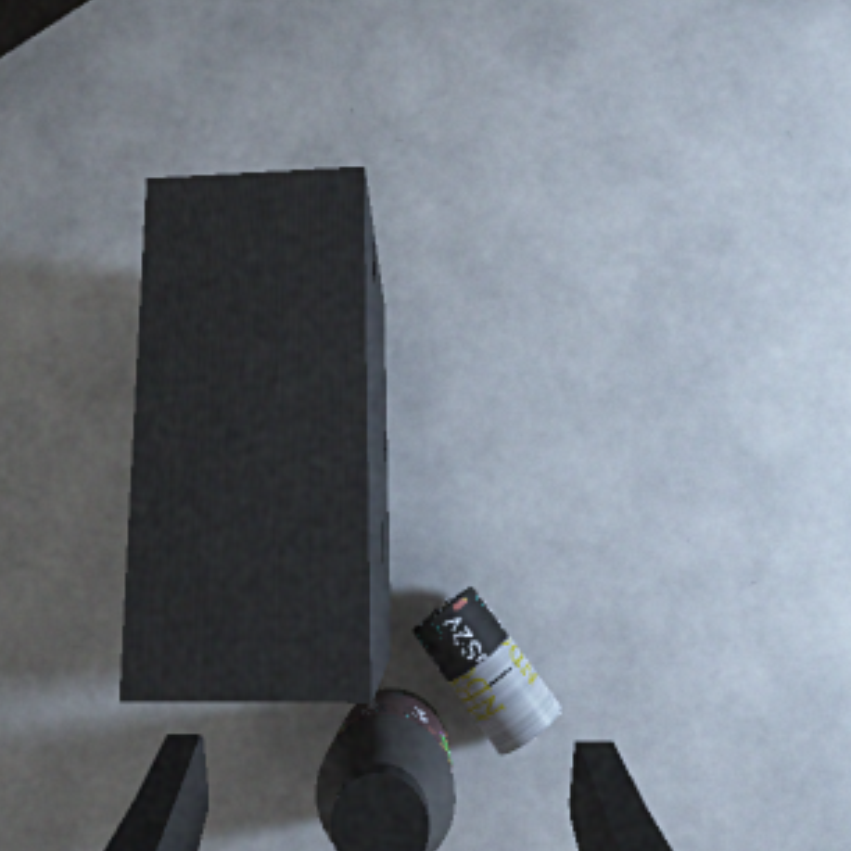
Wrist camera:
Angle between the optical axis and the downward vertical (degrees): 11 degrees
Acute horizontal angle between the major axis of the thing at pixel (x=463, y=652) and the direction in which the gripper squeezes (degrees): 54 degrees
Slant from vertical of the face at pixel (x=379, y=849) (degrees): 90 degrees
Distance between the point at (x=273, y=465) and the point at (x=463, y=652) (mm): 133 mm
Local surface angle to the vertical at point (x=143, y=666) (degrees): 90 degrees
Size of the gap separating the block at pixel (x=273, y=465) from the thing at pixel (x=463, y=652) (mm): 10 mm
